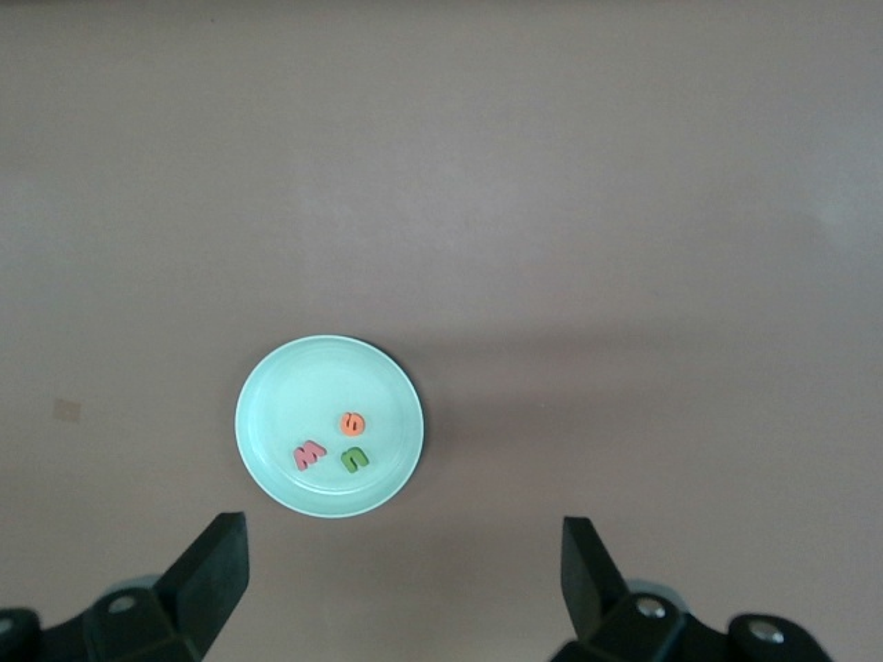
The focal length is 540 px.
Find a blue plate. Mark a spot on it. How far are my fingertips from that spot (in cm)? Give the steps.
Where the fingertips would meet: at (409, 527), depth ≈ 16.4 cm
Blue plate: at (329, 414), depth ≈ 58.0 cm
Forward = object depth − fingertip depth = 58.0 − 16.4 = 41.6 cm
Right of the fingertips ≈ -11.5 cm
Down from the fingertips ≈ 2.9 cm
Straight-line distance = √(forward² + right² + down²) = √(41.6² + (-11.5)² + 2.9²) = 43.3 cm
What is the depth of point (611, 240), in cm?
55.6
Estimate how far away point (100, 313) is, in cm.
57.6
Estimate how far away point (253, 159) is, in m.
0.55
